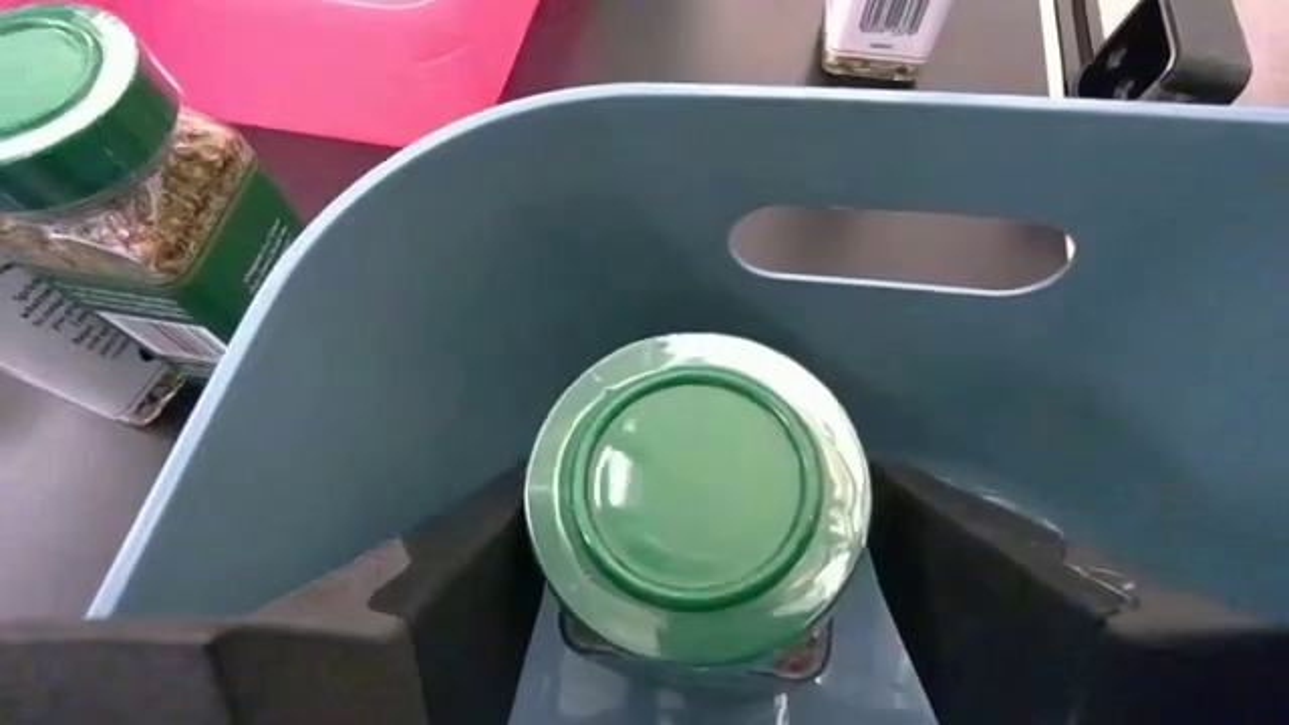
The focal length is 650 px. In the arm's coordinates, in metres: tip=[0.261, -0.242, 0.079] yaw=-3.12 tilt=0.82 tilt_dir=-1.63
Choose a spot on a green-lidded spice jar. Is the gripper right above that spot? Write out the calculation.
Green-lidded spice jar: at (693, 494)
Spot straight below the gripper: (710, 482)
Gap right in the image ≈ -0.006 m
Gap up in the image ≈ -0.009 m
Image right, in the arm's axes = (cos(yaw), sin(yaw)) = (cos(-3.12), sin(-3.12)) = (-1.000, -0.022)
Image up, in the arm's axes = (-sin(yaw), cos(yaw)) = (0.022, -1.000)
Move = gap right · image right + gap up · image up = -0.006 · (-1.000, -0.022) + (-0.009) · (0.022, -1.000) = (0.006, 0.009) m
Goal = tip + move = (0.261, -0.242) + (0.006, 0.009) = (0.267, -0.233) m
Distance to move = √(0.006² + 0.009²) = 0.011 m
Lined up (within 0.02 m)? 0.011 < 0.02, so yes
